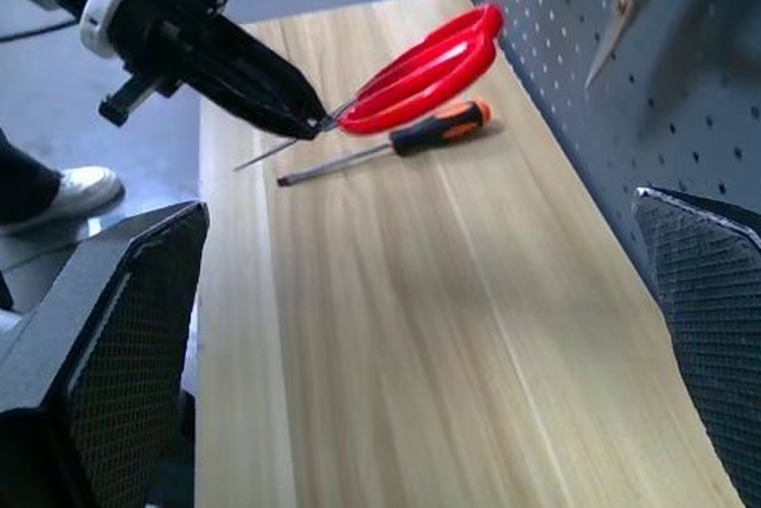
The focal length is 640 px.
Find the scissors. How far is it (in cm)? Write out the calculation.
Location: (434, 69)
Endpoints: (352, 133), (502, 19)
Span in the image = √((502 − 352)² + (133 − 19)²) = 188 px
Physical span ≈ 8.7 cm
Distance from the camera = focal length × physical span ÷ span in the image = 640 × 8.7 ÷ 188 = 29.6 cm
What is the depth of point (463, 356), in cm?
38.0
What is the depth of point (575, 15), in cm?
43.8
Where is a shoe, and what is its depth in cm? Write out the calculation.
Location: (87, 186)
Endpoints: (8, 234), (112, 170)
Span in the image = √((112 − 8)² + (234 − 170)²) = 122 px
Physical span ≈ 25.7 cm
Distance from the camera = focal length × physical span ÷ span in the image = 640 × 25.7 ÷ 122 = 134.8 cm
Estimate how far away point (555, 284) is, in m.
0.408
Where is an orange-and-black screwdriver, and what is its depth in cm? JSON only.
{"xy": [457, 120], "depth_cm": 51.2}
